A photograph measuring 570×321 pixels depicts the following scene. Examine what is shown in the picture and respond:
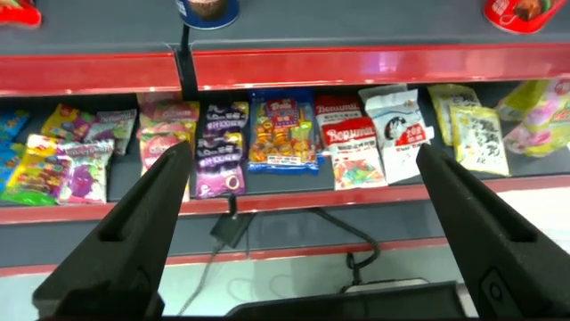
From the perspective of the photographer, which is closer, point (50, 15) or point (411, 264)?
point (50, 15)

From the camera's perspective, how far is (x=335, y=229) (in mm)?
1056

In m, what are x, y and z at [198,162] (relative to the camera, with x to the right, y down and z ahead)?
(-0.205, -0.005, 0.683)

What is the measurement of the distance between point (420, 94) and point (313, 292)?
0.79 m

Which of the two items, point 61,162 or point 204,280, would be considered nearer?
point 61,162

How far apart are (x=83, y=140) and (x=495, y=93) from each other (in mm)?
1128

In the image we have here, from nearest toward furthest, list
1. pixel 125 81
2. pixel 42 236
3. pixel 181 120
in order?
pixel 125 81, pixel 181 120, pixel 42 236

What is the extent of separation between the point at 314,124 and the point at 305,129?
1.43 inches

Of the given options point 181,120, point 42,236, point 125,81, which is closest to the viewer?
point 125,81

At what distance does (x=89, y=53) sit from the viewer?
28.7 centimetres

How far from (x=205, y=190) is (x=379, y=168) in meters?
0.41

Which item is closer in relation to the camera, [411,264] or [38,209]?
[38,209]

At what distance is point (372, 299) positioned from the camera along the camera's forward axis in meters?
0.25

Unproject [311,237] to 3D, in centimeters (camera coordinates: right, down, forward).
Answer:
(9.2, 26.0, 104.2)

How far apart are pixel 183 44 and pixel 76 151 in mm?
587

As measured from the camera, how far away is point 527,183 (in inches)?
29.00

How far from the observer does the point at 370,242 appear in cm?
104.6

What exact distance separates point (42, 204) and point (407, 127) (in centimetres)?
92.9

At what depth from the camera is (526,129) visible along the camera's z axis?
703 millimetres

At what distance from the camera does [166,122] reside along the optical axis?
715mm

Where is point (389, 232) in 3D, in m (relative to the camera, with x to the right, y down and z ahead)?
(0.380, 0.246, 1.063)

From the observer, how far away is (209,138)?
0.70m

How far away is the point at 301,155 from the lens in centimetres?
67.6
